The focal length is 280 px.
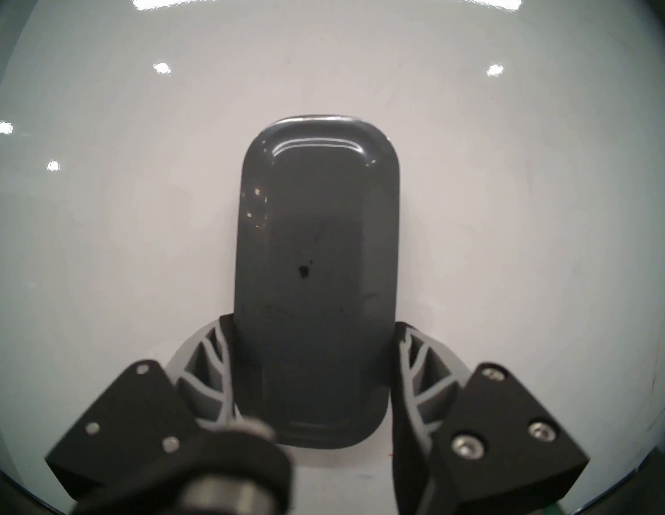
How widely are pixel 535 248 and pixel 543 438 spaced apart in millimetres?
90

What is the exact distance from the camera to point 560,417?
4.72 inches

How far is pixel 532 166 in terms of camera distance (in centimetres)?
11.5

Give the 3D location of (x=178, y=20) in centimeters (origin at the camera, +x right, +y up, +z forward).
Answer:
(-7.8, 12.2, 11.3)

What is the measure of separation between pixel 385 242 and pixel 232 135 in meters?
0.082

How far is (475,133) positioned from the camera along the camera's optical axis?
0.377 ft

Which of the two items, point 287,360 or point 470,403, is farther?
point 287,360

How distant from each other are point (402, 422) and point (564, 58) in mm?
184

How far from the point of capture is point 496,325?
0.118m

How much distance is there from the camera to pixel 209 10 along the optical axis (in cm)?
11.3

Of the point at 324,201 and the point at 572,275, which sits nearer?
the point at 324,201

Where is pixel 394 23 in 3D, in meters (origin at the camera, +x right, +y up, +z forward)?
(0.030, 0.109, 0.113)

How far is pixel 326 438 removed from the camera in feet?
0.333

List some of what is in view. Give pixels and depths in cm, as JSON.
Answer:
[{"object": "eraser", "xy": [313, 269], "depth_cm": 9.6}]

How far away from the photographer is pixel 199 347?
0.282ft

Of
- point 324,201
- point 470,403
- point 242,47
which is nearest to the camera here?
point 470,403

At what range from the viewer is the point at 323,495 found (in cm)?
12.2

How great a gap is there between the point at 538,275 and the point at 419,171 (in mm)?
71
